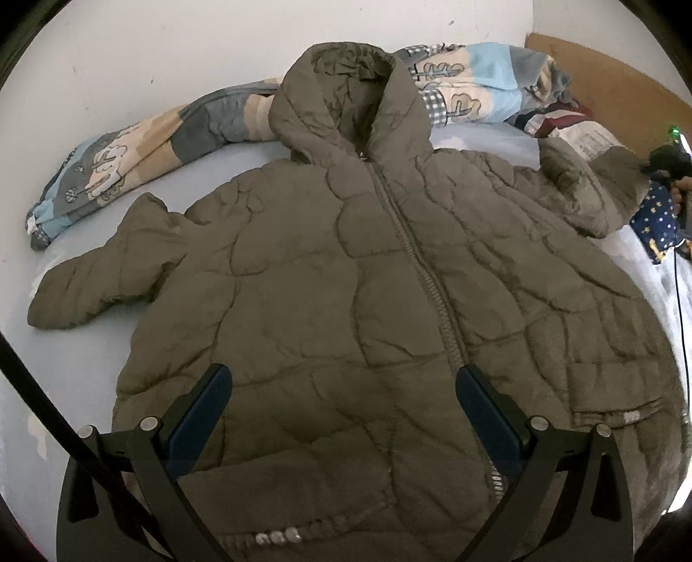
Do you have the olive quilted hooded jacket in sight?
yes
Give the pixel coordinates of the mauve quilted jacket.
I can't tell, because I don't see any mauve quilted jacket.
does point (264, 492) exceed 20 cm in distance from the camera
no
